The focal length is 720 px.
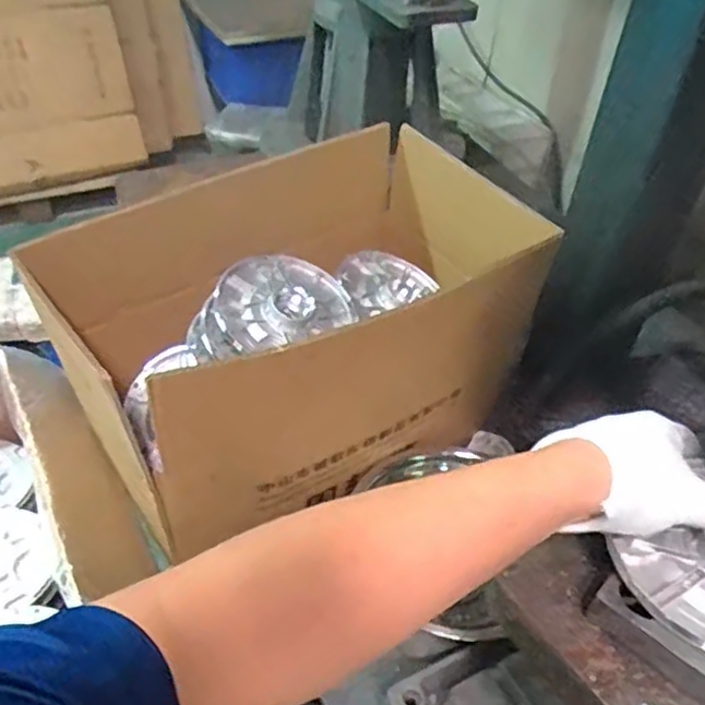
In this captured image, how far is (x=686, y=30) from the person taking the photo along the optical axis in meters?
0.697

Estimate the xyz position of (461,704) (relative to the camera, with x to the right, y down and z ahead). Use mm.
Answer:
(92, 299, 604)

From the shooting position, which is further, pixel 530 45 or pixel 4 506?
pixel 530 45

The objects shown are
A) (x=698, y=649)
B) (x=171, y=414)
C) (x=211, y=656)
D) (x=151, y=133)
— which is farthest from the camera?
(x=151, y=133)

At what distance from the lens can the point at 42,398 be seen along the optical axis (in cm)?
78.6

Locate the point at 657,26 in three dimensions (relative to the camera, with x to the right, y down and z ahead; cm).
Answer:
(29.2, -31.2, 72.0)

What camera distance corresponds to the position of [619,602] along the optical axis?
15.79 inches

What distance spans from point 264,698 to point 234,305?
1.317 feet

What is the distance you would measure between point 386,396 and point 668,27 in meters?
0.440

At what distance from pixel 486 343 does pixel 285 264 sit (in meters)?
0.228

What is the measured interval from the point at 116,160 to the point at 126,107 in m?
0.180

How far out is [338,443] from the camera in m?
0.727

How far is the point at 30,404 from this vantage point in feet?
2.564

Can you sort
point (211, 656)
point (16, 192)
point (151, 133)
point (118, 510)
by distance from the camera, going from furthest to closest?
point (151, 133), point (16, 192), point (118, 510), point (211, 656)

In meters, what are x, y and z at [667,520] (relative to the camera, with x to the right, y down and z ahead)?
(0.172, 0.092, 0.398)

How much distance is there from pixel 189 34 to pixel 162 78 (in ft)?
0.558

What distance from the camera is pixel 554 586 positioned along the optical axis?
17.01 inches

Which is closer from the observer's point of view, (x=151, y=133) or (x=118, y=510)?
(x=118, y=510)

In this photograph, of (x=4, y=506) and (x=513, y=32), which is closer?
(x=4, y=506)

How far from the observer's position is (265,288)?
68.3cm

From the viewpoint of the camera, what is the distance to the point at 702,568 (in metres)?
0.410

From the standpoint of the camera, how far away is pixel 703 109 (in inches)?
29.05

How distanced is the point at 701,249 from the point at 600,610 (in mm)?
733
